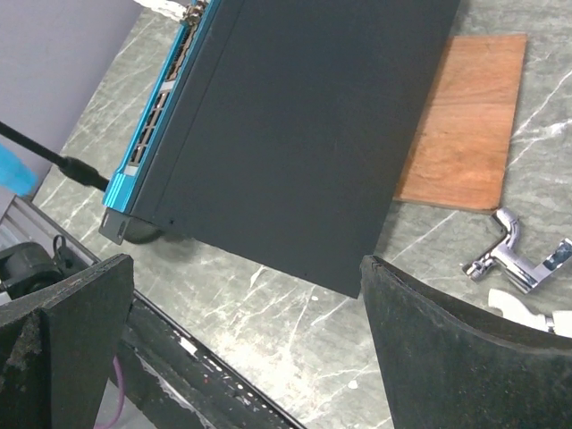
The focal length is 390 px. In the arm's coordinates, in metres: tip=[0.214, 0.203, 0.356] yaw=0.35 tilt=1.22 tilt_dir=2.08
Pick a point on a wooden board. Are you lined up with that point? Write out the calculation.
Wooden board: at (454, 173)
Where the gripper would land if it went straight down: (382, 313)
Error right in the image: about 0.097 m
Error up in the image: about 0.153 m
Image right, in the arm's axes = (cos(yaw), sin(yaw)) = (cos(0.35), sin(0.35)) = (0.939, 0.343)
Image up, in the arm's axes = (-sin(yaw), cos(yaw)) = (-0.343, 0.939)
Move = error right * image right + error up * image up = 0.097 * (0.939, 0.343) + 0.153 * (-0.343, 0.939) = (0.039, 0.177) m
Target = tip + move = (0.214, 0.203) + (0.039, 0.177) = (0.253, 0.380) m
Distance to move = sqrt(0.039^2 + 0.177^2) = 0.181 m
Lined up (within 0.02 m)? 0.181 >= 0.02, so no
